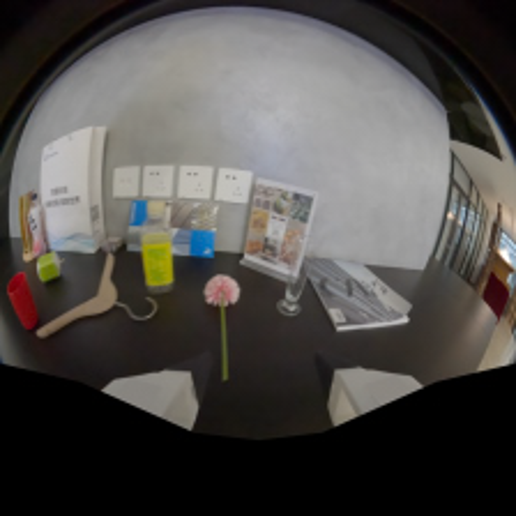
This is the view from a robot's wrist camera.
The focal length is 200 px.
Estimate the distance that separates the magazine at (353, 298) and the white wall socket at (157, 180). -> approximately 564 mm
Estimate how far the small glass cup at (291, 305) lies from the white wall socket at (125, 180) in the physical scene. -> approximately 518 mm
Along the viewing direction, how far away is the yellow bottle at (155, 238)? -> approximately 316 mm
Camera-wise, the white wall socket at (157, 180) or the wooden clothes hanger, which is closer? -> the wooden clothes hanger
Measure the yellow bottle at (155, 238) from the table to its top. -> approximately 113 mm
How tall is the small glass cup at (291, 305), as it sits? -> approximately 78 mm
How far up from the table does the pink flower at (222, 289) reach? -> approximately 41 mm
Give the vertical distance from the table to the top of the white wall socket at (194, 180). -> approximately 225 mm
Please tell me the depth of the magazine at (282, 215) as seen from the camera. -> approximately 447 mm
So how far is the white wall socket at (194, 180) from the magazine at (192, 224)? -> approximately 114 mm
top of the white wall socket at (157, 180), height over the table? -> approximately 221 mm
